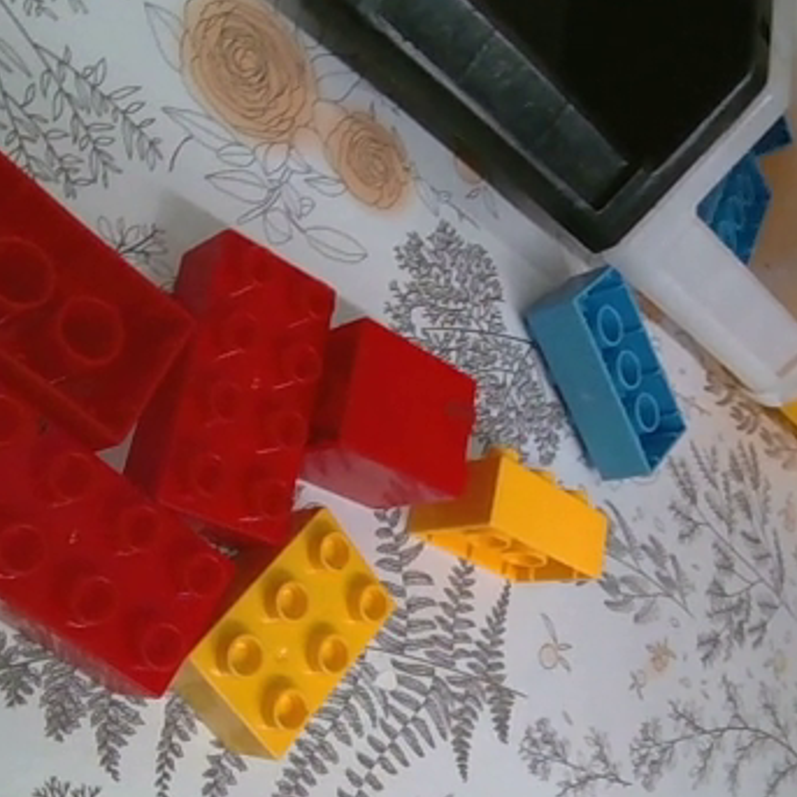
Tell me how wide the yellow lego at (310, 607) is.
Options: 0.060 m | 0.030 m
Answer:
0.030 m
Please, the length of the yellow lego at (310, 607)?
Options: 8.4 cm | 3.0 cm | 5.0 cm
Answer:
5.0 cm
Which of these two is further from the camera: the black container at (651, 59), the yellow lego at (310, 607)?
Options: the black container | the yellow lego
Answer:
the black container
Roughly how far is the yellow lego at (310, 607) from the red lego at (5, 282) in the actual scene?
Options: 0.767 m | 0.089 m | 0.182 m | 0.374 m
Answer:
0.089 m
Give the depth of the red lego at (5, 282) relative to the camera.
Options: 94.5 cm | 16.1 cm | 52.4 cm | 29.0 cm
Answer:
16.1 cm
